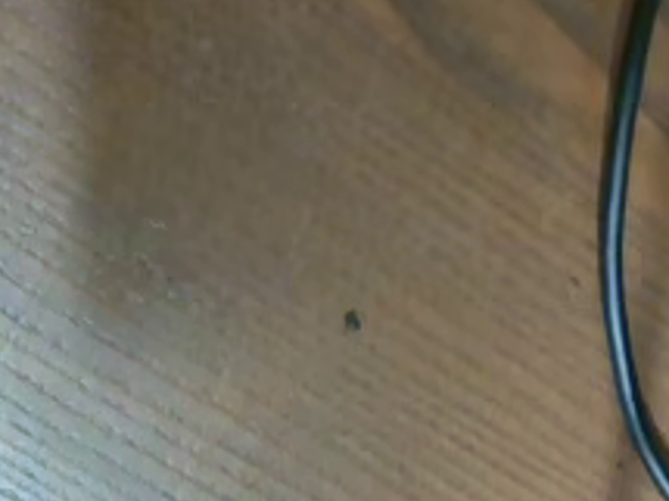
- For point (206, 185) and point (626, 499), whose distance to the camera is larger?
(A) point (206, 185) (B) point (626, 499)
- (B) point (626, 499)
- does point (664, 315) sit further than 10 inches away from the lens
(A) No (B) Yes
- (A) No
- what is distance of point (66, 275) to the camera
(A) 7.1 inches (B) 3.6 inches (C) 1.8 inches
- (A) 7.1 inches
